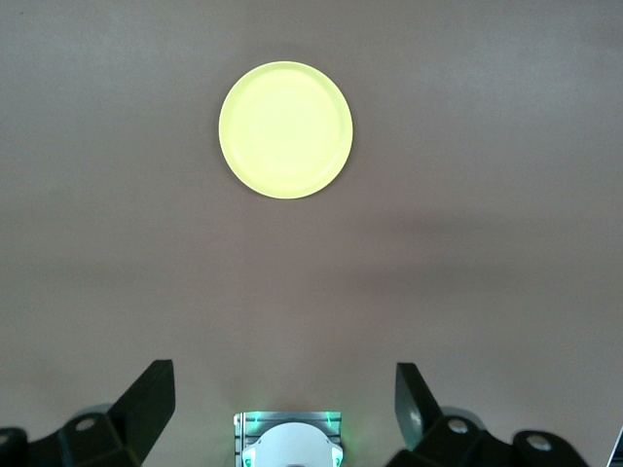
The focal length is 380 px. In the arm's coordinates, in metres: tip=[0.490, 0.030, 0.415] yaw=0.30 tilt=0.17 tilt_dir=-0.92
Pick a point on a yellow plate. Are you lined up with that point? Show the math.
Yellow plate: pixel (286, 122)
Where the gripper would land: (287, 200)
Error right in the picture ≈ 0.001 m
Error up in the picture ≈ 0.113 m
Picture right, in the arm's axes = (cos(yaw), sin(yaw)) = (cos(0.30), sin(0.30)) = (0.955, 0.296)
Picture up, in the arm's axes = (-sin(yaw), cos(yaw)) = (-0.296, 0.955)
Move = error right · picture right + error up · picture up = 0.001 · (0.955, 0.296) + 0.113 · (-0.296, 0.955) = (-0.032, 0.108) m
Goal = tip + move = (0.490, 0.030) + (-0.032, 0.108) = (0.458, 0.138) m
Distance to move = √((-0.032)² + 0.108²) = 0.113 m
Lined up (within 0.02 m)? 0.113 ≥ 0.02, so no
